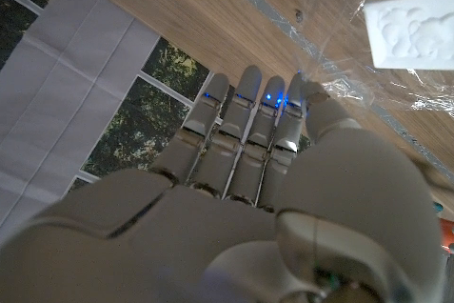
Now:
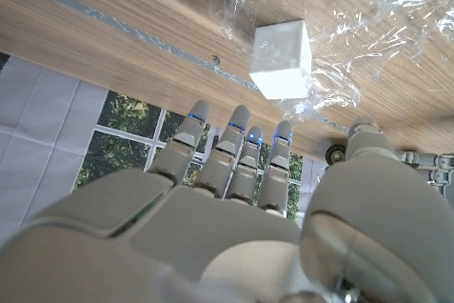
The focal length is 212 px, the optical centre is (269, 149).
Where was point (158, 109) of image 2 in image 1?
[206, 70]
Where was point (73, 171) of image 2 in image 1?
[108, 113]
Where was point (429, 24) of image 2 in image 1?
out of view
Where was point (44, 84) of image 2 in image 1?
[98, 13]
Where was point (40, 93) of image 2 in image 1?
[92, 22]
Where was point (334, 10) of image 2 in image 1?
out of view
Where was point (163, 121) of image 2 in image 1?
[207, 85]
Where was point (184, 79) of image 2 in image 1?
[246, 38]
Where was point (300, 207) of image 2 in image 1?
hidden
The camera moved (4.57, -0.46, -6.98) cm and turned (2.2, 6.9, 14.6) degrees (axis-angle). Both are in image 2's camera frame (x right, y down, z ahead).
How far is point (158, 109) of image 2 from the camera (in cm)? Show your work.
Same point in image 1: (206, 70)
Lens distortion: small, but non-square pixels can throw off triangulation
Depth by eye ≈ 51.5 cm
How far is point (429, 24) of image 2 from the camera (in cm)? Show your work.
Same point in image 1: out of view, so can't triangulate
Depth by eye ≈ 19.6 cm
